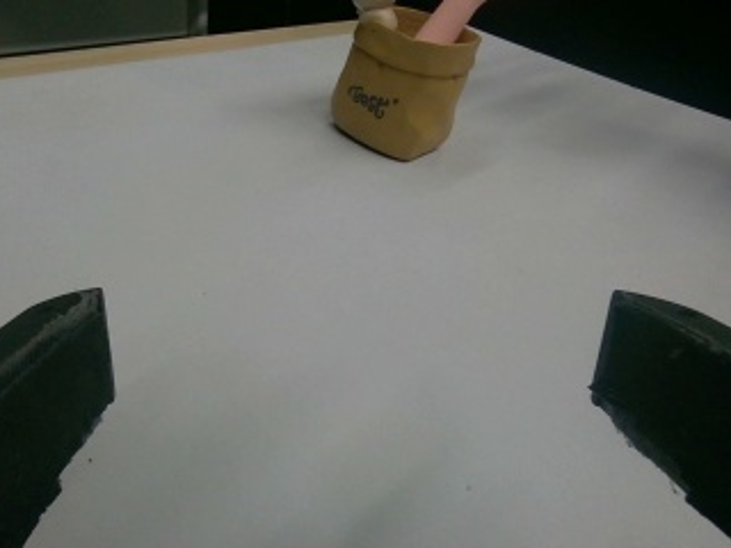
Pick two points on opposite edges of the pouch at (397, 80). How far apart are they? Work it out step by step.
True size ≈ 7.7 cm
Opposite edges: (346, 63), (458, 102)
Apparent size = √((458 - 346)² + (102 - 63)²) = 119 px
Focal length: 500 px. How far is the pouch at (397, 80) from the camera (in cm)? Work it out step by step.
Distance from the camera = focal length × true size / apparent size = 500 × 7.7 / 119 = 32.4 cm
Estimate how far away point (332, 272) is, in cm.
23.7
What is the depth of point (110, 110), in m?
0.33
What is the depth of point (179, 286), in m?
0.21
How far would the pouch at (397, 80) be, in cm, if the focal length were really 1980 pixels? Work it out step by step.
Distance from the camera = focal length × true size / apparent size = 1980 × 7.7 / 119 = 128.1 cm
